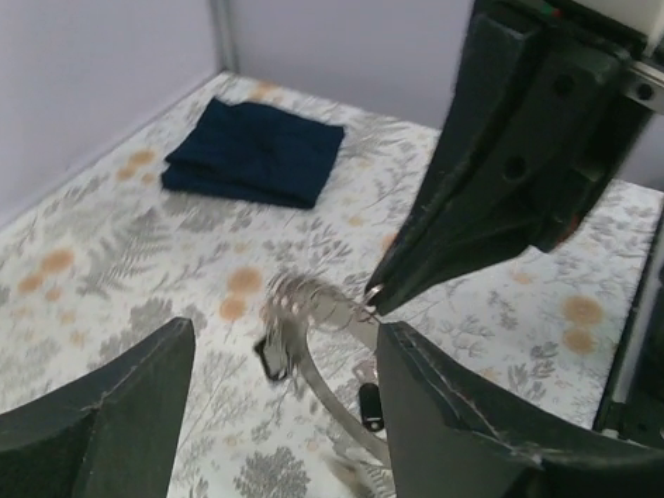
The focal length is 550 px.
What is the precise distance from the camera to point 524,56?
0.628 feet

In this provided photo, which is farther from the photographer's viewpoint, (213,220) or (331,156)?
(331,156)

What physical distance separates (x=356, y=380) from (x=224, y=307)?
6.55 inches

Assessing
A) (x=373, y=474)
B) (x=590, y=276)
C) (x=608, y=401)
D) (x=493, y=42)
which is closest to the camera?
(x=493, y=42)

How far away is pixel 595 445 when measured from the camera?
0.07m

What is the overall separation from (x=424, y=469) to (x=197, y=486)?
40.4cm

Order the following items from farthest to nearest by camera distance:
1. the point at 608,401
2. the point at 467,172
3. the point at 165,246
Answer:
the point at 165,246
the point at 608,401
the point at 467,172

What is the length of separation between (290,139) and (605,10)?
1.898 feet

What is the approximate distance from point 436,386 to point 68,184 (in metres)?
0.77

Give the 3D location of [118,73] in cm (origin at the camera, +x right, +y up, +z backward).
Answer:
(-31.8, 26.1, -80.0)

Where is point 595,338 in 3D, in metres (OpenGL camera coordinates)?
(0.258, -0.088, -0.549)

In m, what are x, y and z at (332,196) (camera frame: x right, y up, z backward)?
(0.000, 0.068, -0.712)

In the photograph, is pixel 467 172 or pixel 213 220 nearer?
pixel 467 172

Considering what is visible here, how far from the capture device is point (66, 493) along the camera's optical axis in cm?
6.5

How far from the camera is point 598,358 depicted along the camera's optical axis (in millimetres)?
533

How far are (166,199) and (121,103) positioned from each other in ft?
0.70

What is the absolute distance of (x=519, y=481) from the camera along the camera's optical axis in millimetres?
59

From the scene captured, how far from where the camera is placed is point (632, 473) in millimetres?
43

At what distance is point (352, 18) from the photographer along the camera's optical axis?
2.719 ft

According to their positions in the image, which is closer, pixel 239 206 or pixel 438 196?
pixel 438 196

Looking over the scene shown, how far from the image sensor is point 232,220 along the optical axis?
26.98 inches

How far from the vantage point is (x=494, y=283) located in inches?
23.70

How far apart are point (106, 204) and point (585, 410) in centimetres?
60.6
